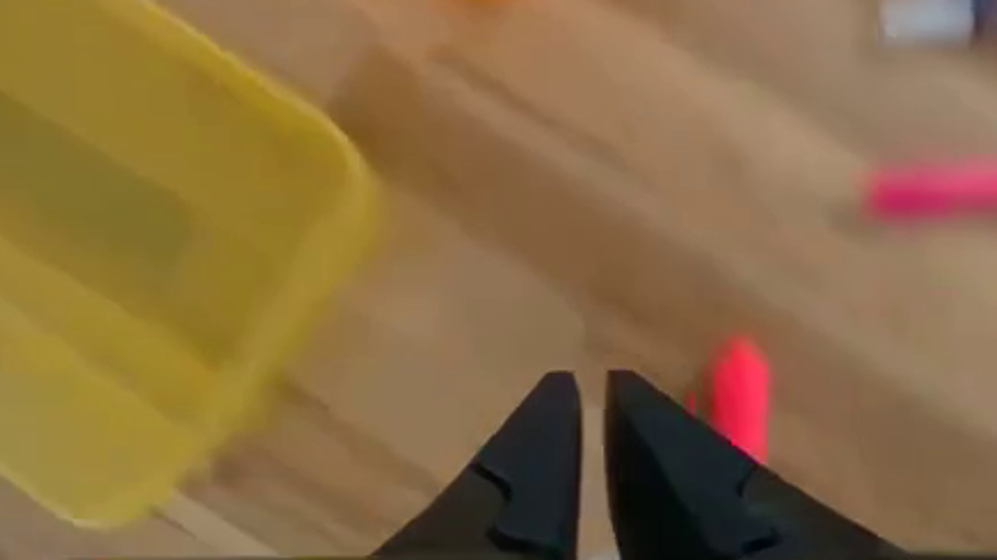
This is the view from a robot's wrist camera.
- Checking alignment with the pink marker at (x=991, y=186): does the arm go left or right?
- Right
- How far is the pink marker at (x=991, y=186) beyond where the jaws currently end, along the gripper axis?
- Approx. 14.4 centimetres
